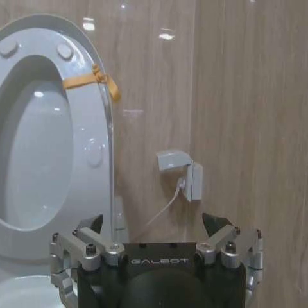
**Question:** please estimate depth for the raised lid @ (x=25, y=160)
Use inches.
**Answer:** Roughly 19.4 inches.

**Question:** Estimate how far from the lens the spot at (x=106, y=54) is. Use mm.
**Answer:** Roughly 780 millimeters.

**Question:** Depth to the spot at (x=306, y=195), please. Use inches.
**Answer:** Roughly 11.9 inches.

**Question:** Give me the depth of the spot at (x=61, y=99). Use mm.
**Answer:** Roughly 516 millimeters.

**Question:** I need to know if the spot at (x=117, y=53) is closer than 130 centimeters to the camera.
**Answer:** Yes.

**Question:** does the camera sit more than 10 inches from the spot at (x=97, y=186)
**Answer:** Yes.

